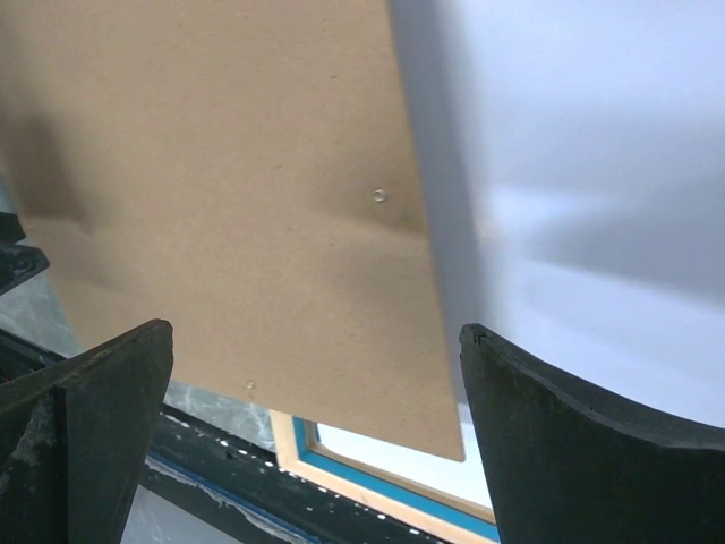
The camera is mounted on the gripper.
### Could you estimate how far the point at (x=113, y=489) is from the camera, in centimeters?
10.7 centimeters

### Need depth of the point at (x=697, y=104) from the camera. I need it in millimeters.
140 millimeters

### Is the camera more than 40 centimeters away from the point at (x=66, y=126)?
nope

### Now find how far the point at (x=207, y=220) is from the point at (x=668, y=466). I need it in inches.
7.7 inches

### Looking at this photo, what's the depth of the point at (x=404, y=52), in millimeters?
167 millimeters

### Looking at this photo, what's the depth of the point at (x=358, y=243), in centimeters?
18.0 centimeters

